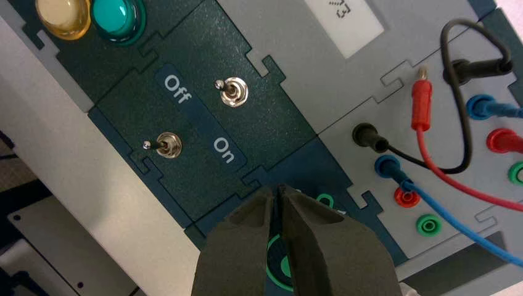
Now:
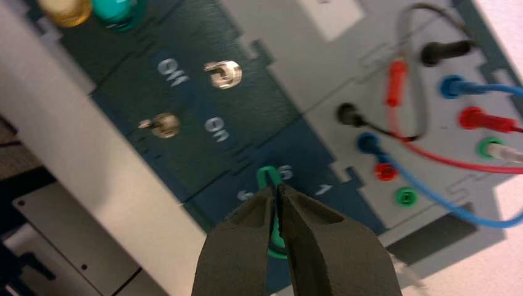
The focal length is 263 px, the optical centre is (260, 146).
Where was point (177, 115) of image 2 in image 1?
[181, 134]
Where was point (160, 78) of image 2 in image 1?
[162, 95]
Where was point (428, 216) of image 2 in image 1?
[452, 246]
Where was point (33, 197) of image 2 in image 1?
[28, 211]
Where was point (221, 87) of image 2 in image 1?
[227, 105]
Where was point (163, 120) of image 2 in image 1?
[166, 140]
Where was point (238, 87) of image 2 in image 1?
[245, 106]
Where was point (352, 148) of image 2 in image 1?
[369, 172]
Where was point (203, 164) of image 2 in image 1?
[208, 187]
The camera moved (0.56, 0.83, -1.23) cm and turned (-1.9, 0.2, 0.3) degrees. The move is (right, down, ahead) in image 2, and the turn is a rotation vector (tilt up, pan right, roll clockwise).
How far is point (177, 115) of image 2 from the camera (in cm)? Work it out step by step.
In image 1: (181, 134)
Lens distortion: small
Corrected for the turn = (181, 134) rotated by (1.9, -0.2, -0.3) degrees = (180, 126)
Disparity in y = 126 - 115 = 11 px
Pixels from centre = 126 - 146 = -20 px
Depth = (focal length * move down - pixels from centre * move ahead) / disparity = (263 * 0.83 - (-20) * (-1.23)) / 11 = (218.29 - 24.6) / 11 = 193.69 / 11 = 17.6 cm
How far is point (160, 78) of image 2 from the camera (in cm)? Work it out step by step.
In image 1: (162, 95)
Lens distortion: small
Corrected for the turn = (162, 95) rotated by (1.9, -0.2, -0.3) degrees = (160, 86)
Disparity in y = 86 - 78 = 8 px, too small to triangulate
Depth by eye ≈ 17.1 cm
